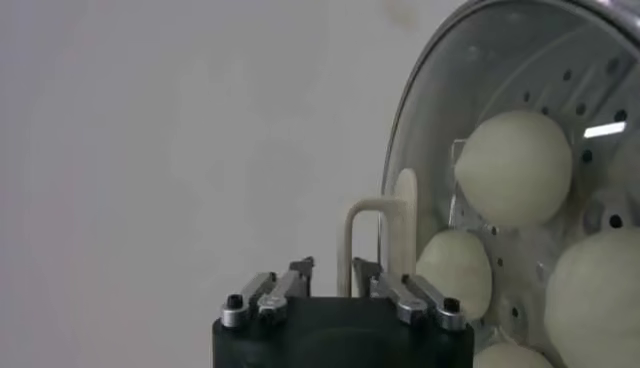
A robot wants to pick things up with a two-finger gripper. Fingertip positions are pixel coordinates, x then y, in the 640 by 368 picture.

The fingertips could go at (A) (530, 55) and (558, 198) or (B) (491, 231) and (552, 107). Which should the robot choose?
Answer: B

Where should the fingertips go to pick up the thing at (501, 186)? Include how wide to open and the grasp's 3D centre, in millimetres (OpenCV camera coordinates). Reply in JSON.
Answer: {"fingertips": [[496, 229], [535, 106]], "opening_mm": 82, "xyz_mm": [121, -8, 205]}

